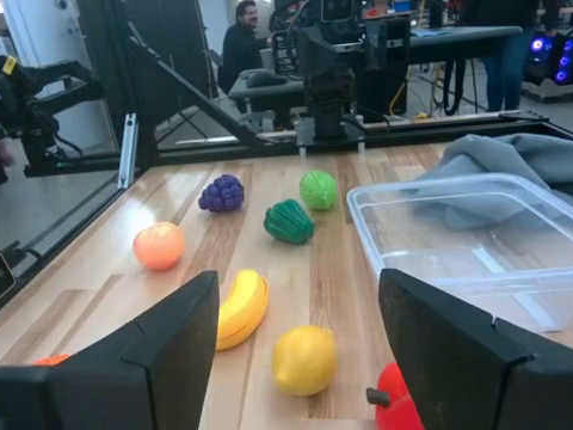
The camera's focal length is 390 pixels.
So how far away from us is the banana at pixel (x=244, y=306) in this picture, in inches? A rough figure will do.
12 in
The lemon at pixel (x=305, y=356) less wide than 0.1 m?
yep
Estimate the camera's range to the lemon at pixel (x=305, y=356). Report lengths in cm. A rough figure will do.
25 cm
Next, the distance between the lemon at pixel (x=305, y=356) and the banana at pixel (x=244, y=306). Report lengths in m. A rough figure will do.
0.08 m
